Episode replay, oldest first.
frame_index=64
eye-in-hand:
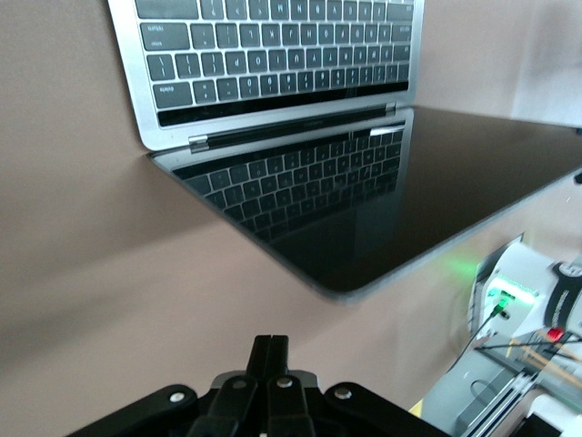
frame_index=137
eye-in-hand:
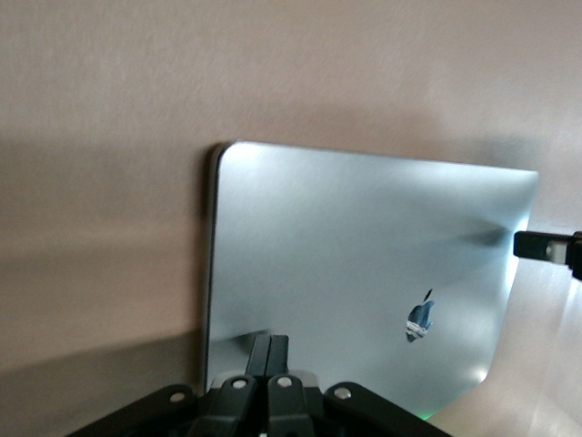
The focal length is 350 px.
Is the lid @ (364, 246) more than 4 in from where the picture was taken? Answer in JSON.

{"answer": true}

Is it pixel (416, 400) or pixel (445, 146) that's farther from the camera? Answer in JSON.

{"answer": "pixel (416, 400)"}

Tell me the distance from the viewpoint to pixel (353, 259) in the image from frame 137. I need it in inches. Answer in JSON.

{"answer_in": 7.7}

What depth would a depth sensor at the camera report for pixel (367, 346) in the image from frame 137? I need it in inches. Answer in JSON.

{"answer_in": 8.8}

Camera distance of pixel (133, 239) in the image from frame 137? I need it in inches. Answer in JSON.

{"answer_in": 5.1}

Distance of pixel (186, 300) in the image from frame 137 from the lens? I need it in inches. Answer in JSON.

{"answer_in": 5.8}

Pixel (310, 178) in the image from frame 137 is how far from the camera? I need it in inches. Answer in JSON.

{"answer_in": 6.5}

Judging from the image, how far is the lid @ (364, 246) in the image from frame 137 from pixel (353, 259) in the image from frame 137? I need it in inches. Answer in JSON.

{"answer_in": 0.4}

